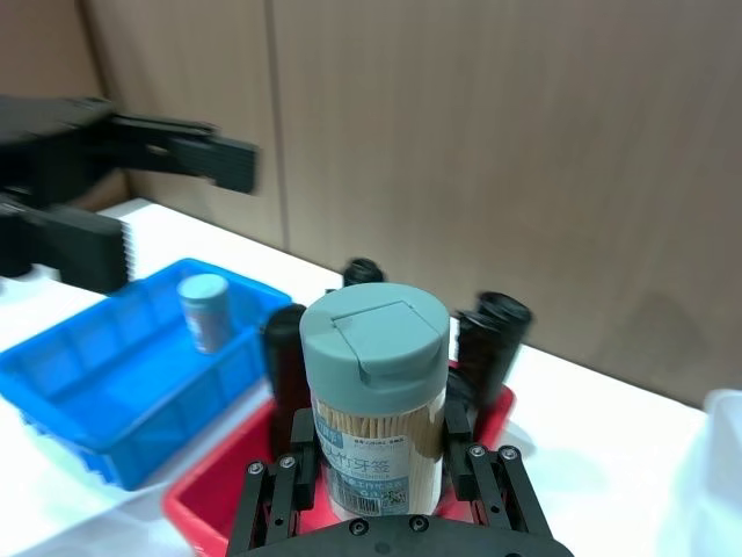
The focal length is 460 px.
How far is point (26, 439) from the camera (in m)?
0.42
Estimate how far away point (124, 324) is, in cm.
51.3
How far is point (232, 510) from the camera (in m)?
0.36
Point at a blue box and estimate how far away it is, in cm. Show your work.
Location: (117, 382)
Edges: (52, 435), (235, 274)
Span in pixels = sqrt((235 - 52)**2 + (435 - 274)**2) = 244 px
Real span ~ 24.3 cm
Depth = focal length * real span / span in pixels = 460 * 24.3 / 244 = 45.8 cm
